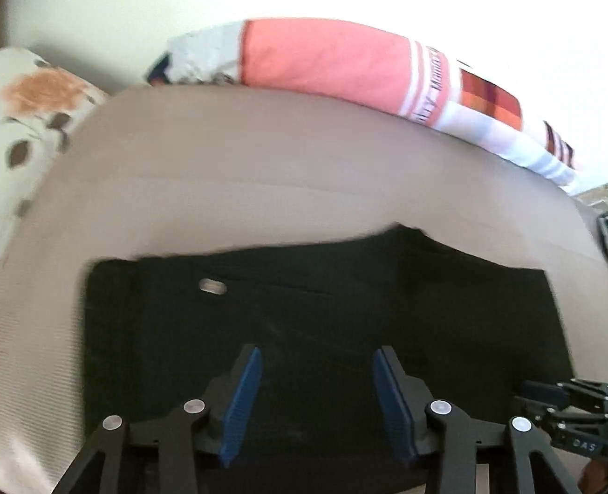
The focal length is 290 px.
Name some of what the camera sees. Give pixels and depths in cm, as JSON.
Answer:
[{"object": "beige ribbed bed cover", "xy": [268, 184], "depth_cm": 31.4}, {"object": "black folded pants", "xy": [314, 305], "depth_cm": 22.8}, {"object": "small metal button", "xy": [212, 285], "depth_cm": 21.5}]

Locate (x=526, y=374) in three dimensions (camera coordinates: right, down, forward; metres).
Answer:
(0.247, 0.134, 0.223)

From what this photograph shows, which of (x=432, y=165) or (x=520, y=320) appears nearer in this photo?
(x=520, y=320)

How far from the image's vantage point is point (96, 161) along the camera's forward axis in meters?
0.296

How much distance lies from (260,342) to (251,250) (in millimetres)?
78

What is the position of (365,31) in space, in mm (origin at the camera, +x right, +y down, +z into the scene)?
(102, -385, 393)

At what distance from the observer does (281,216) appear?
0.291 meters

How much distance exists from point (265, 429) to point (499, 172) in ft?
1.984

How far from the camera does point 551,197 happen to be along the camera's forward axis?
1.675ft

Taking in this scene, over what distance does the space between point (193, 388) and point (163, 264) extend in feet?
0.336

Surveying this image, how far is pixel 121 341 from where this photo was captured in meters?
0.168

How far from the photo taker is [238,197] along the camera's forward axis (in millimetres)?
295

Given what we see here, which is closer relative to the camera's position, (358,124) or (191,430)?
(191,430)

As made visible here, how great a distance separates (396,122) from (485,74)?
0.238 metres

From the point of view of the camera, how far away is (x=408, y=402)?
0.246ft

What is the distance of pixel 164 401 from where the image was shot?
0.154 metres

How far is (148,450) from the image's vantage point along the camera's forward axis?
5.8 centimetres
